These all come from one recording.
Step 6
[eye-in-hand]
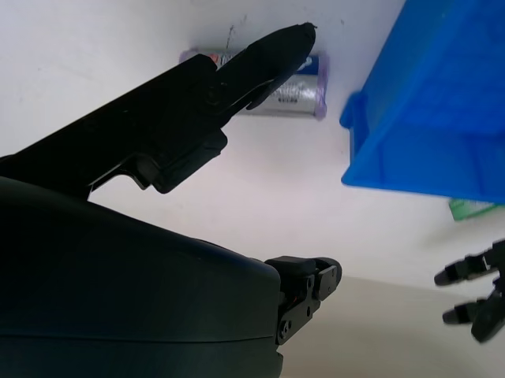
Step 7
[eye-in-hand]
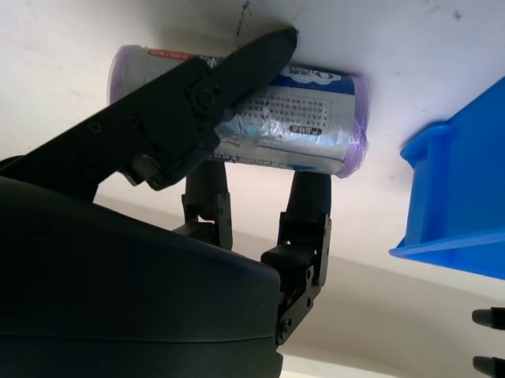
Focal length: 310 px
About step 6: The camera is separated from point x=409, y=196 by forty-one centimetres.
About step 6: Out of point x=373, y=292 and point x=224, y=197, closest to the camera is point x=224, y=197.
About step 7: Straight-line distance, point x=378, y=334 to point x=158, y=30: seventy-one centimetres.
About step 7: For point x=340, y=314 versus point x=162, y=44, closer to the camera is point x=162, y=44.
